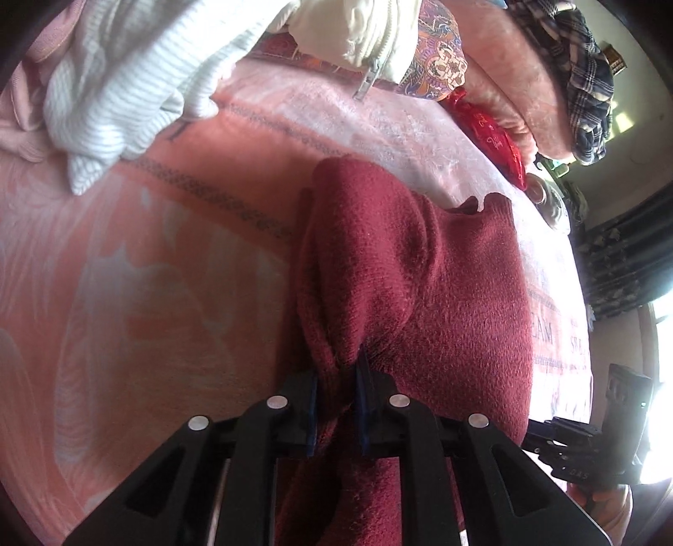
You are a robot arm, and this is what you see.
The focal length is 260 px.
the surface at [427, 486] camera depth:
4 cm
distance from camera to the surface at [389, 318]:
12 cm
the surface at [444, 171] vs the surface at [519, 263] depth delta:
12 cm
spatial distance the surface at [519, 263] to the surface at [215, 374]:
25 cm
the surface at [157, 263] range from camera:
14 cm
